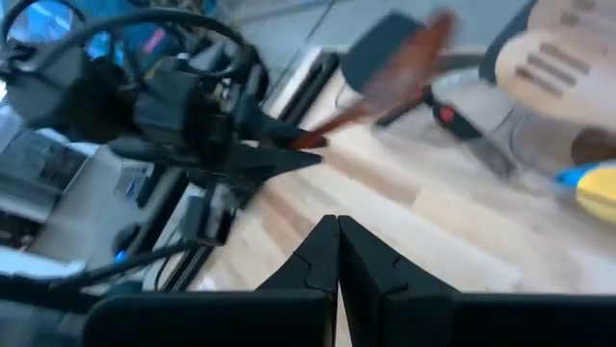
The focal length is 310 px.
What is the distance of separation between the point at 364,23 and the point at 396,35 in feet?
7.777

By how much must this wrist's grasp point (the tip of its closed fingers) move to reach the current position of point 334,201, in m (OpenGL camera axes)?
(0.034, -0.027, -0.412)

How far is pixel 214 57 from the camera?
1004 mm

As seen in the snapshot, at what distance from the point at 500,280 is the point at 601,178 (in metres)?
0.126

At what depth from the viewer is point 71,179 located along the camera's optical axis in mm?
5199

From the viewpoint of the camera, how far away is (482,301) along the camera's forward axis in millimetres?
34

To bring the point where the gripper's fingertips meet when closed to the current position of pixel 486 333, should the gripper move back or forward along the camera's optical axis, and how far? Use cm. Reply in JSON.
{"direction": "back", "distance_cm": 7.4}

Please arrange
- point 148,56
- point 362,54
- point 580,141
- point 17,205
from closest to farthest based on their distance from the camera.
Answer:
point 580,141 → point 362,54 → point 148,56 → point 17,205

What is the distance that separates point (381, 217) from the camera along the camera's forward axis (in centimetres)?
44.2

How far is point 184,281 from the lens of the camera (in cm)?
70.1

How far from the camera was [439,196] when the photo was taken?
1.308 feet

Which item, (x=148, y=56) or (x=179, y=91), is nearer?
(x=179, y=91)

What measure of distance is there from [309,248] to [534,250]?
322mm

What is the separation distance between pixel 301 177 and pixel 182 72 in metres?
0.404

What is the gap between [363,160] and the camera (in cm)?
52.2

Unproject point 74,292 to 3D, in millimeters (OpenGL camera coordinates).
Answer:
(-448, -226, -593)

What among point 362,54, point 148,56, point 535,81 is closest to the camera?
point 535,81

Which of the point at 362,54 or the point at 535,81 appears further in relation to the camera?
the point at 362,54

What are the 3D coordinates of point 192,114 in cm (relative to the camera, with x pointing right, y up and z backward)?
(-8.9, 4.7, -24.1)

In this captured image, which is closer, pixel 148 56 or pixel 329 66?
pixel 329 66

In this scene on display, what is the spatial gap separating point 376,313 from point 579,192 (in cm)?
30.1

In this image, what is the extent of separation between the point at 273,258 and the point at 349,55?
1.180 ft

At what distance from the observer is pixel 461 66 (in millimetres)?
464

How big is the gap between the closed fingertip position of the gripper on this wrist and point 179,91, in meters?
0.173

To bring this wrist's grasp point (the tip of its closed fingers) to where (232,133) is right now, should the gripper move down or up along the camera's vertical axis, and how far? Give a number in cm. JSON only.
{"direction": "up", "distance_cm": 5.5}

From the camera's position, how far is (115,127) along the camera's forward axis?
252 mm

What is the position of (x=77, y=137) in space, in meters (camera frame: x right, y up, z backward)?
(-0.177, 0.029, -0.238)
